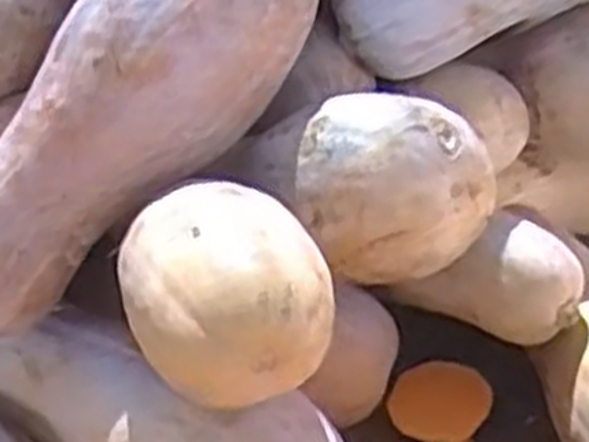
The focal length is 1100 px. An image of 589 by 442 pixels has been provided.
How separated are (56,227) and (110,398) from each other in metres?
0.144

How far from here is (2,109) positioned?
39.85 inches

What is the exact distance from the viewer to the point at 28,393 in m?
0.941

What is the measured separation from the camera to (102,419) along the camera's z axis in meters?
0.898

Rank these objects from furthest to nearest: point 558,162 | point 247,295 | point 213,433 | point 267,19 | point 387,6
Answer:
point 558,162
point 387,6
point 267,19
point 213,433
point 247,295

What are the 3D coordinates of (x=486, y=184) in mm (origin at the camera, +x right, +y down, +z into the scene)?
(157, -30, 904)

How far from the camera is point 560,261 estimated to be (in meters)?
0.997

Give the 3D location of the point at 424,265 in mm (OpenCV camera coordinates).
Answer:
(107, 36, 911)

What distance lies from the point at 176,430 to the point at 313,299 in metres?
0.163

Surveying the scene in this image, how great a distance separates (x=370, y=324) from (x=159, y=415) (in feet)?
0.781

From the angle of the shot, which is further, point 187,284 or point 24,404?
point 24,404

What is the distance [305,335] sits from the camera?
771 mm

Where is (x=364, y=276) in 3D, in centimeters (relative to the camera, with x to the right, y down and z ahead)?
(5.9, 4.7, 93.5)

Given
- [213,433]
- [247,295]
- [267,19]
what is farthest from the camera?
[267,19]

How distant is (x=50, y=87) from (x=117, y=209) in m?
0.115

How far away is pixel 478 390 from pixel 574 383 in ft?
0.349

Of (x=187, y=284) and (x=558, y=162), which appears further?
(x=558, y=162)

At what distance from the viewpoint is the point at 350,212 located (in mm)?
889

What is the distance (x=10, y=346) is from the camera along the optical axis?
922 mm

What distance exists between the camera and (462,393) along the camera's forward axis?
3.494 ft

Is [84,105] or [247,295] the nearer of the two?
[247,295]

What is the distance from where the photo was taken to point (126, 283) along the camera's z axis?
0.808 metres

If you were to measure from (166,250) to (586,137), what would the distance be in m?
0.565
